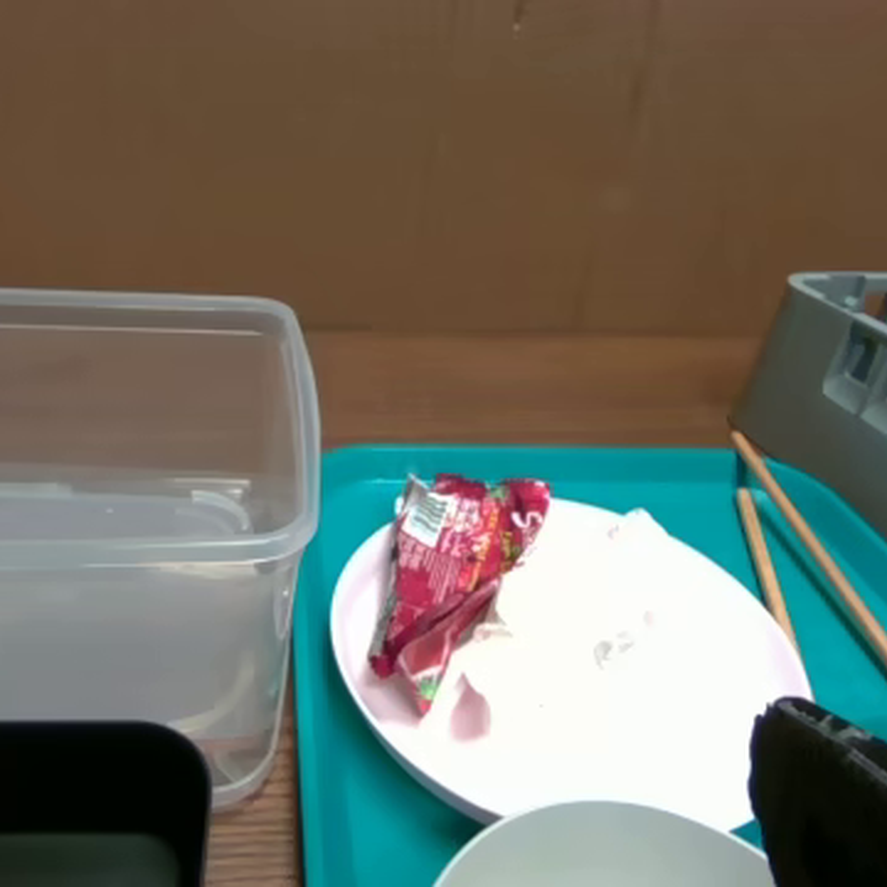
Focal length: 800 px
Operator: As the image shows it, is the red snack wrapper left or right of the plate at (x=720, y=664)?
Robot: left
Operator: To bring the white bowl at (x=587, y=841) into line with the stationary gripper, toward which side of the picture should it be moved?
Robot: left
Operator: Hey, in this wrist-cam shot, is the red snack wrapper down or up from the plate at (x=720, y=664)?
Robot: up
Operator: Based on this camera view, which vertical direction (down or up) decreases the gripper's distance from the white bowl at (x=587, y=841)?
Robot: down
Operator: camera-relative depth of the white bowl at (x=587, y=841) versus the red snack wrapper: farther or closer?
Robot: closer
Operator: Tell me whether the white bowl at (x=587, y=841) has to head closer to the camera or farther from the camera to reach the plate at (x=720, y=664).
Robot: farther
